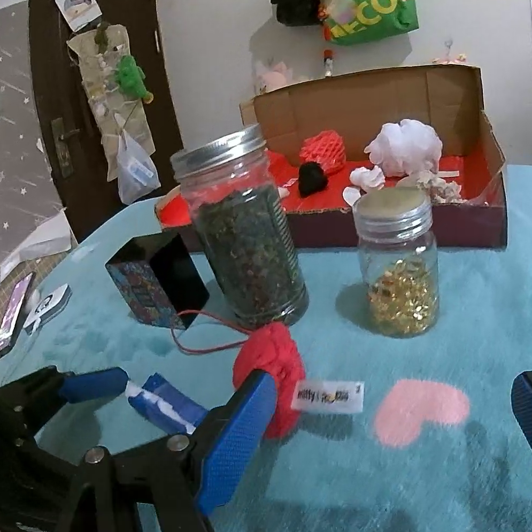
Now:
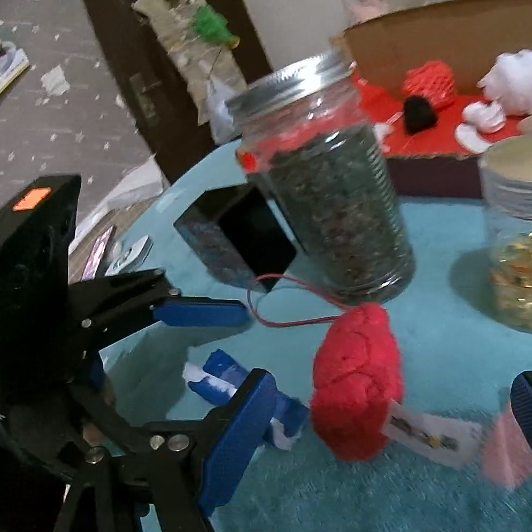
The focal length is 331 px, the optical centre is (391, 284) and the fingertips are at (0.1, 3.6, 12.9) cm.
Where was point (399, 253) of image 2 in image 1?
[295, 286]
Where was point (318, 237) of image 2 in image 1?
[234, 271]
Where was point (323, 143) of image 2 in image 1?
[240, 196]
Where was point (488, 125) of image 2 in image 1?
[371, 186]
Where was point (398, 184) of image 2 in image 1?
[294, 236]
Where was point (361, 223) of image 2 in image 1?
[266, 260]
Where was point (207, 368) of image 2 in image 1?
[145, 386]
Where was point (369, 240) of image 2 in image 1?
[272, 274]
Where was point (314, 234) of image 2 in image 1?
[230, 269]
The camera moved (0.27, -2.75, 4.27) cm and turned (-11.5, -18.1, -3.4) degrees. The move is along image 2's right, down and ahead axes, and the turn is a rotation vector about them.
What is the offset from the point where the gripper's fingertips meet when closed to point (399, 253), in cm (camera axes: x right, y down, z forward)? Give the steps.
Match in image 1: (295, 286)
Lens distortion: small
Corrected for the turn = (295, 286) rotated by (11.5, 18.1, 3.4) degrees = (404, 217)
Parallax in y = 217 - 253 = -36 px
Pixels from centre = 217 - 284 = -67 px
Depth = (focal length × move down - pixels from centre × move ahead) / parallax = (331 × (-2.75) - (-67) × 4.27) / (-36) = (-910.25 - (-286.09)) / (-36) = -624.16 / (-36) = 17.3 cm
Right of the camera = (x - centre x) × depth / focal length = (399 - 391) × 17.3 / 331 = 0.4 cm
Down from the camera = (y - centre y) × depth / focal length = (253 - 284) × 17.3 / 331 = -1.6 cm
Offset = (right, down, depth) - fingertips = (0.4, -1.6, 17.3) - (0.1, 3.6, 12.9) = (0.3, -5.2, 4.4) cm
If I closed now, would that point be between the fingertips? no
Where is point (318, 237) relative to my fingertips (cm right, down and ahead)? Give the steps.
Match in image 1: (234, 271)
Lens distortion: significant, but it mostly cancels in the depth
Corrected for the turn = (234, 271) rotated by (11.5, 18.1, 3.4) degrees = (349, 201)
Parallax in y = 201 - 237 = -36 px
Pixels from centre = 201 - 284 = -83 px
Depth = (focal length × move down - pixels from centre × move ahead) / parallax = (331 × (-2.75) - (-83) × 4.27) / (-36) = (-910.25 - (-354.41)) / (-36) = -555.84 / (-36) = 15.4 cm
Right of the camera ≈ -3.5 cm
Down from the camera ≈ -2.3 cm
Offset = (right, down, depth) - fingertips = (-3.5, -2.3, 15.4) - (0.1, 3.6, 12.9) = (-3.6, -5.9, 2.5) cm
If I closed now, would that point be between the fingertips? no
